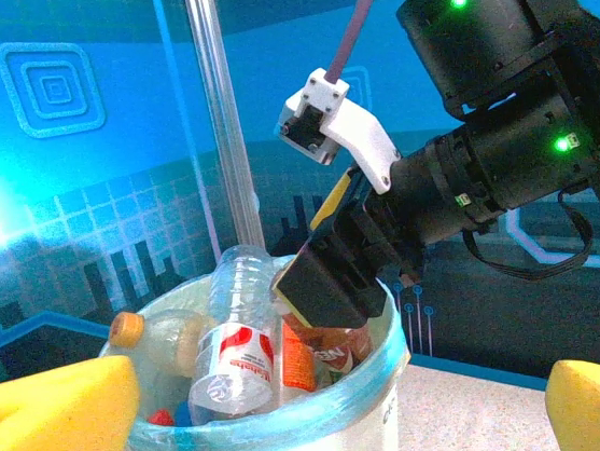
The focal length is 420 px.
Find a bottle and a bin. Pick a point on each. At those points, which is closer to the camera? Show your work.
Bottle: at (234, 364), depth: about 33.3 cm
Bin: at (332, 438), depth: about 28.1 cm
Compare the depths: 28.1 < 33.3
Closer: bin
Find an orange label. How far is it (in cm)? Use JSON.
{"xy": [298, 360], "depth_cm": 39.4}
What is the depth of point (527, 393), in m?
0.648
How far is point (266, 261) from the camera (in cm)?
47.6
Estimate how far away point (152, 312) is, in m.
0.436
